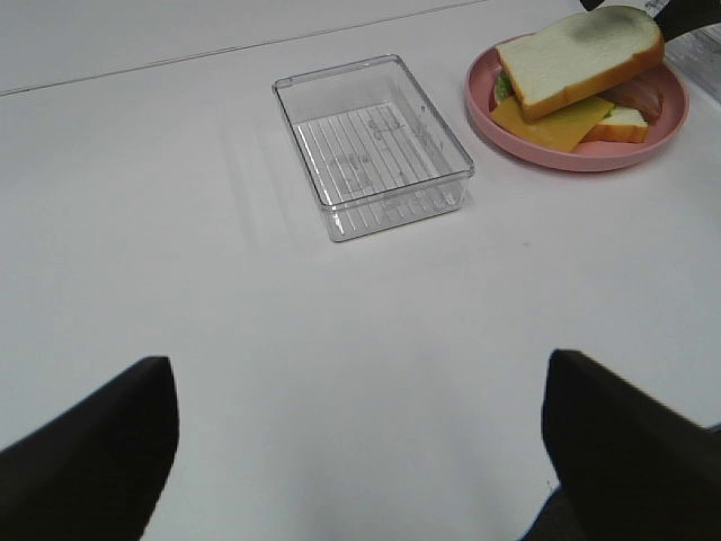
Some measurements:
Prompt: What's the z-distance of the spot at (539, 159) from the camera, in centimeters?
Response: It's 50.8 centimeters away.

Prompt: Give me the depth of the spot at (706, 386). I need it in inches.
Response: I'd say 14.8 inches.

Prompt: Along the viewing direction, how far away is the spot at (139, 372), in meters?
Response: Estimated at 0.106 meters.

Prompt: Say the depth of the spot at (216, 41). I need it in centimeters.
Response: 69.5 centimeters, roughly.

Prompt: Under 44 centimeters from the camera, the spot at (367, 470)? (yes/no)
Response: yes

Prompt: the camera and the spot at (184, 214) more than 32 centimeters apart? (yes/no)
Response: yes

